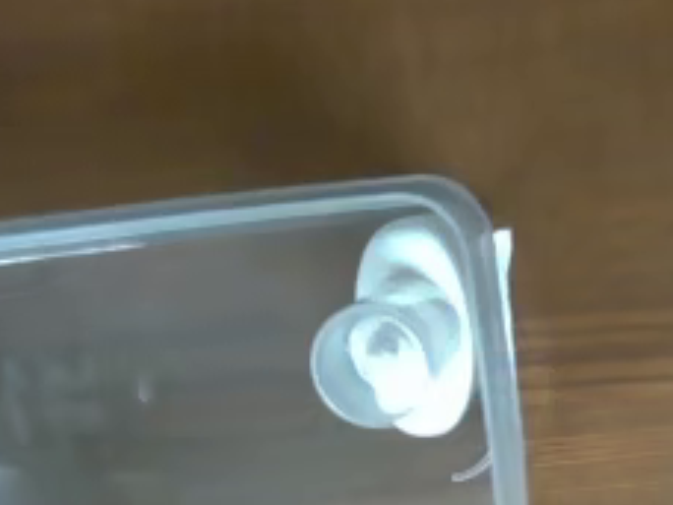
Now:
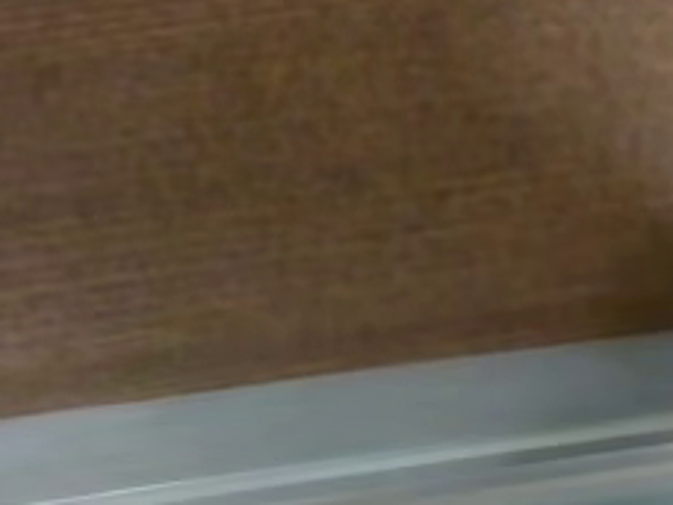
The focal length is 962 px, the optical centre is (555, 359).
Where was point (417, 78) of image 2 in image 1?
[294, 92]
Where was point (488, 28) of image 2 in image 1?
[323, 71]
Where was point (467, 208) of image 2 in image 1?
[315, 148]
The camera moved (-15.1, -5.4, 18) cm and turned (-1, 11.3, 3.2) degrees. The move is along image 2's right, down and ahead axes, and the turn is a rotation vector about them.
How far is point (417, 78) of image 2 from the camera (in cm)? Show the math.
Same point in image 1: (294, 92)
Lens distortion: small
With the camera's turn undone = (294, 92) rotated by (1, -11.3, -3.2) degrees = (57, 73)
Shift in x = 57 - 417 = -360 px
Pixels from centre = 57 - 555 = -498 px
Depth = (focal length · move right - pixels from centre · move ahead) / shift = (962 · (-15.1) - (-498) · 18) / (-360) = (-14526.2 - (-8964)) / (-360) = -5562.2 / (-360) = 15.5 cm
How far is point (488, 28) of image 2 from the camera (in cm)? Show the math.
Same point in image 1: (323, 71)
Lens distortion: small
With the camera's turn undone = (323, 71) rotated by (1, -11.3, -3.2) degrees = (89, 51)
Shift in x = 89 - 488 = -399 px
Pixels from centre = 89 - 555 = -466 px
Depth = (focal length · move right - pixels from centre · move ahead) / shift = (962 · (-15.1) - (-466) · 18) / (-399) = (-14526.2 - (-8388)) / (-399) = -6138.2 / (-399) = 15.4 cm
